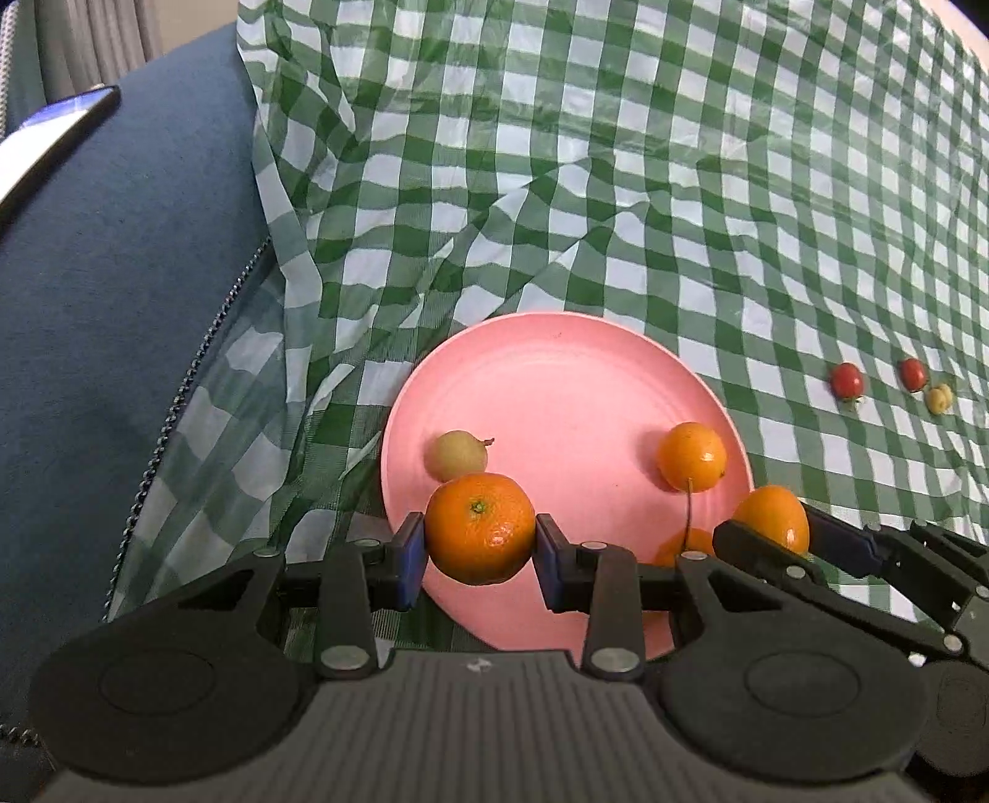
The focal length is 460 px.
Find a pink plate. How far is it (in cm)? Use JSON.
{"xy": [557, 390], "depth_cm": 26.4}
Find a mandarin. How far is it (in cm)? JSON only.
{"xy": [481, 525], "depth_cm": 13.3}
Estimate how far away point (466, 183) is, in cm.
36.6
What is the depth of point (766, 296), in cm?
34.5
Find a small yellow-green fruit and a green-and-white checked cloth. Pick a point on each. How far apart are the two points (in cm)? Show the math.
Small yellow-green fruit: pixel (459, 456), depth: about 21.5 cm
Green-and-white checked cloth: pixel (619, 186), depth: about 39.1 cm
Offset across the image: about 27.7 cm
Depth offset = 39.1 - 21.5 = 17.6 cm
Total distance = sqrt(offset across the image^2 + depth offset^2) = sqrt(27.7^2 + 17.6^2) = 32.8 cm
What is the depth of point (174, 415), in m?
0.200
